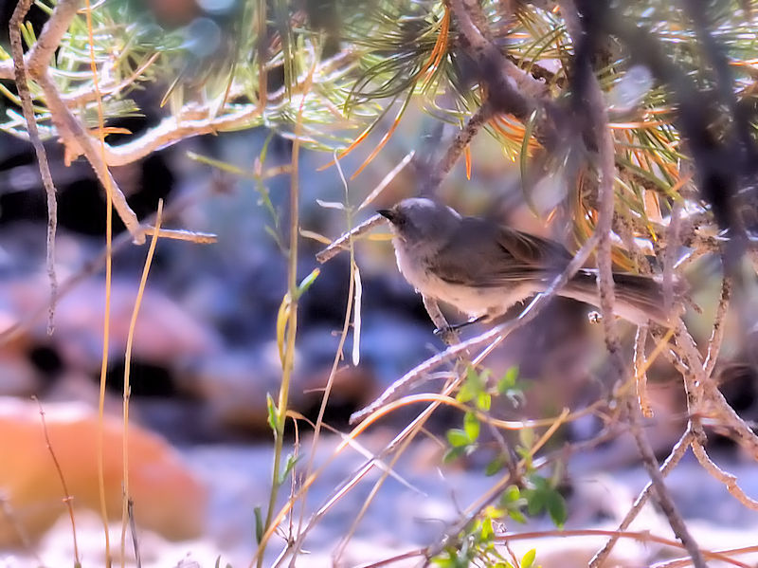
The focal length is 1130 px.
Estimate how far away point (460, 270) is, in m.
0.598
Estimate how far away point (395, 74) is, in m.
0.447
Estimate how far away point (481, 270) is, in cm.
59.5
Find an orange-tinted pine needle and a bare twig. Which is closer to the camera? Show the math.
Orange-tinted pine needle: pixel (384, 137), depth ≈ 46.5 cm
Bare twig: pixel (486, 336), depth ≈ 36.8 cm
Compare the depths: 36.8 < 46.5
Closer to the camera: bare twig
